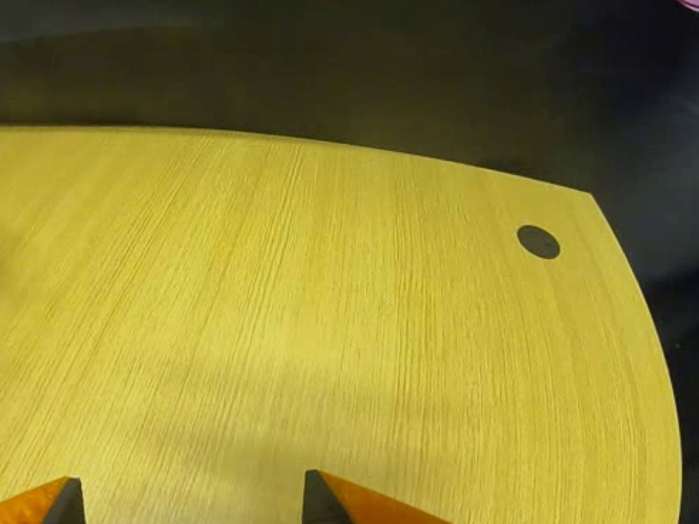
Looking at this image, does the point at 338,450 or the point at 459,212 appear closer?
the point at 338,450

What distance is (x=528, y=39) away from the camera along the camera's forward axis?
0.406 m

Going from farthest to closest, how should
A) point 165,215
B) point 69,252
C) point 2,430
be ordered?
point 165,215 → point 69,252 → point 2,430

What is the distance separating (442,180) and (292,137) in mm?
191

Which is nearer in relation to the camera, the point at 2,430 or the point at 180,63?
the point at 2,430

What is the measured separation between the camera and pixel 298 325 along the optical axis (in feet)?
1.152

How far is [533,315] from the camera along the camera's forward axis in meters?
0.405

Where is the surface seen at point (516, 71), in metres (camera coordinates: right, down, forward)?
(0.203, -0.230, 0.440)

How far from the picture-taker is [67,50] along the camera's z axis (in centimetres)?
40.3

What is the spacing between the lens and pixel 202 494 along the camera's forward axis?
0.797 feet

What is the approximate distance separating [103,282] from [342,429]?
240 mm

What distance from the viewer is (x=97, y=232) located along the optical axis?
382 millimetres

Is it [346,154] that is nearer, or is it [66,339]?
[66,339]

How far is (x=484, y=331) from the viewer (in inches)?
15.04

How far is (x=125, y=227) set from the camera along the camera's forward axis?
39.2 cm

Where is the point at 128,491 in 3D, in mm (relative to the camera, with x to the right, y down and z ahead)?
(-130, 170, 230)

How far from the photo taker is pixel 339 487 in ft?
0.450

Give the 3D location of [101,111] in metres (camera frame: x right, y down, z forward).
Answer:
(-0.302, -0.229, 0.491)

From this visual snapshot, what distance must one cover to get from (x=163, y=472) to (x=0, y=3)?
58.9cm

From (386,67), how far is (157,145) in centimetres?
29.1

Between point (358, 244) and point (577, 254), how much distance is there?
0.268 meters

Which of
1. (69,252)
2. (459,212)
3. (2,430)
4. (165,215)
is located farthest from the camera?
(459,212)

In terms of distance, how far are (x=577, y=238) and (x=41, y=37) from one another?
68.5 cm
